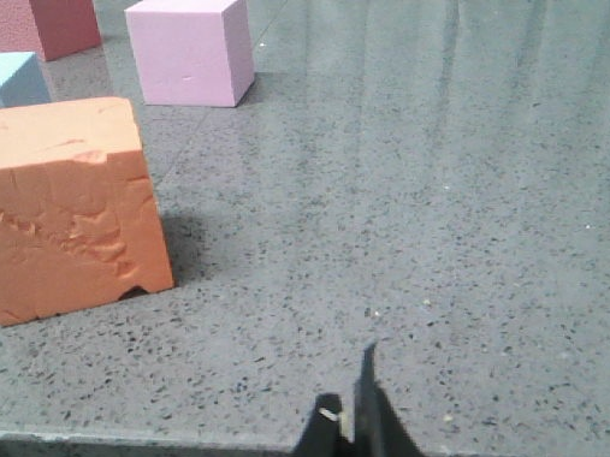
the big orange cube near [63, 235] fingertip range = 14.1 cm
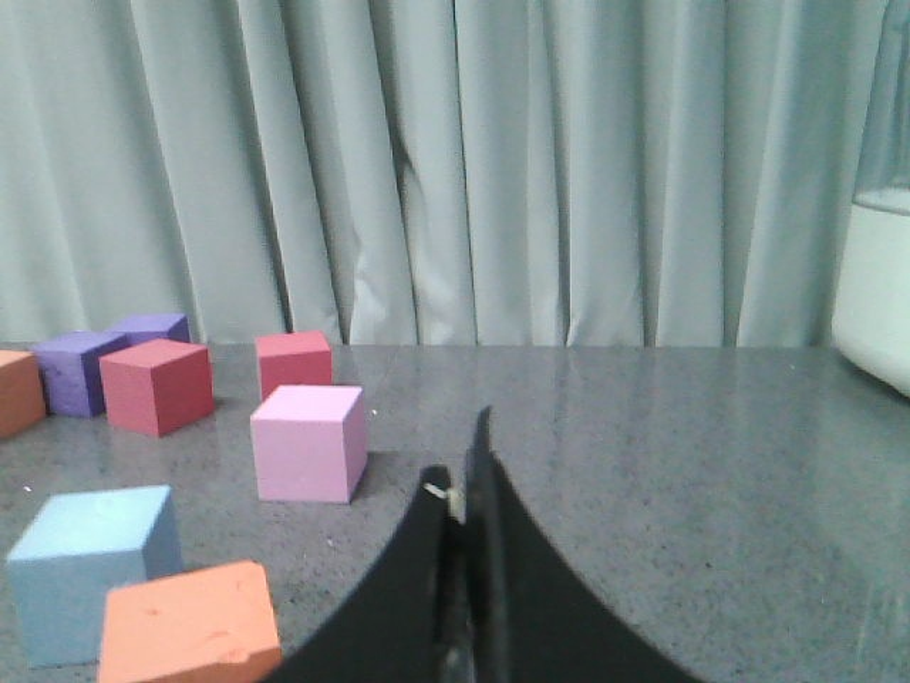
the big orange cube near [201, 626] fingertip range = 20.3 cm
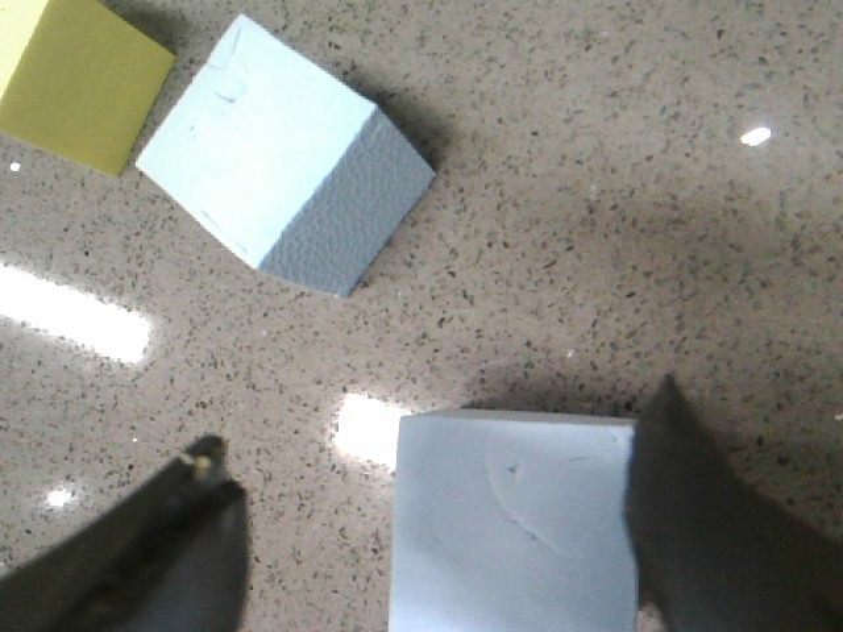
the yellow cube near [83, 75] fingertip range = 22.4 cm
